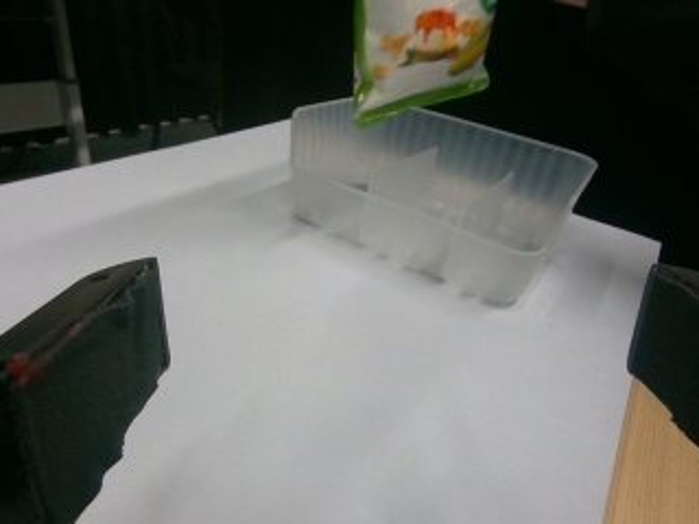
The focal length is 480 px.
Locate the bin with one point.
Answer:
(442, 208)

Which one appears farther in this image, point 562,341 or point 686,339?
point 562,341

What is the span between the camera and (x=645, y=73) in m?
0.351

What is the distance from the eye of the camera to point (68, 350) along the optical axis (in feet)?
0.197

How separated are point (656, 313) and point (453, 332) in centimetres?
23.8

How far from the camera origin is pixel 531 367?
0.298m

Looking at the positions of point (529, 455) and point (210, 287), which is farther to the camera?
point (210, 287)

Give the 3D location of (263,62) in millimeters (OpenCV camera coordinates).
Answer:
(-252, -584, 1385)

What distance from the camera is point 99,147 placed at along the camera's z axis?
2184mm

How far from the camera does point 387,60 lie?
0.336 m

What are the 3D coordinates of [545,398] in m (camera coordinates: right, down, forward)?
(0.115, 0.080, 0.276)

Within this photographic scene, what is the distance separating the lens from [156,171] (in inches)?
19.04

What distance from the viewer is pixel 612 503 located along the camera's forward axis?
22.6cm

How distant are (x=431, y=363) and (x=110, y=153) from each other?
2.231 m

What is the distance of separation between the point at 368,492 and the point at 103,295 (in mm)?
179

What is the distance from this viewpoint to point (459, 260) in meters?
0.347

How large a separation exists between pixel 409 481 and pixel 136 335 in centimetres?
18.0

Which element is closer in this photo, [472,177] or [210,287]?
[210,287]
